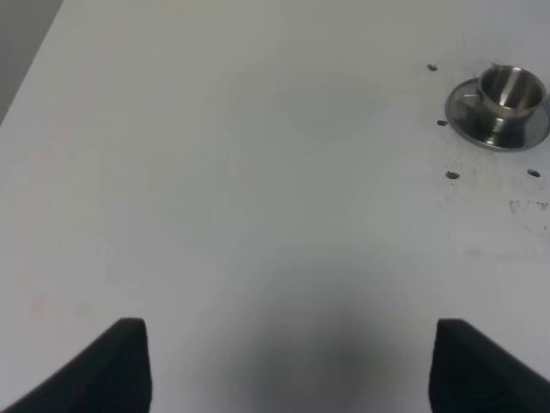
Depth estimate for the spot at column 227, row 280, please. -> Around 15.8 inches.
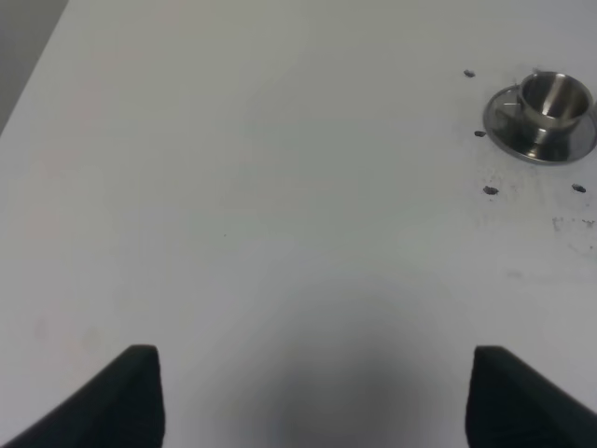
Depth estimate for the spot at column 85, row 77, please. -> Around 20.9 inches.
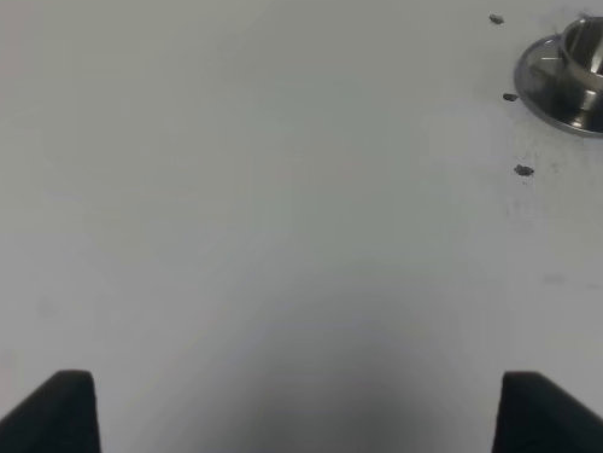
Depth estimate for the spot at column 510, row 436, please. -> Around 4.6 inches.
